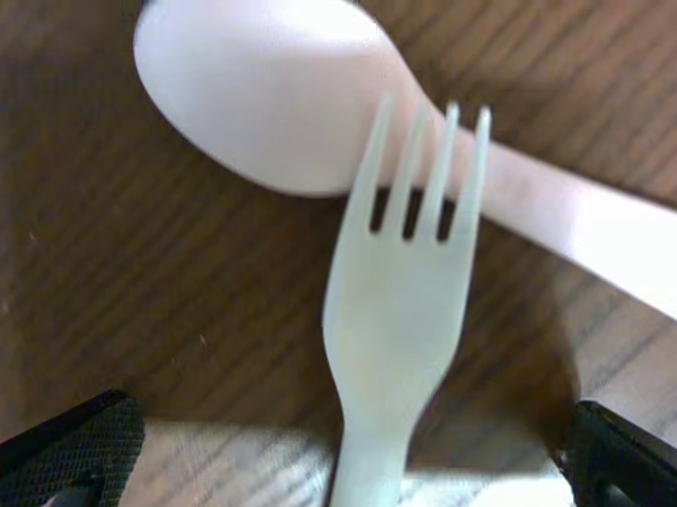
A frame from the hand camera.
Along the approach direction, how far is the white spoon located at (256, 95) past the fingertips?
1.7 cm
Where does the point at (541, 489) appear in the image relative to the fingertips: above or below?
Below
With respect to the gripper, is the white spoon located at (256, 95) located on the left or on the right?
Left
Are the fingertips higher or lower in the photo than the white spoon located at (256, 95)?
Lower
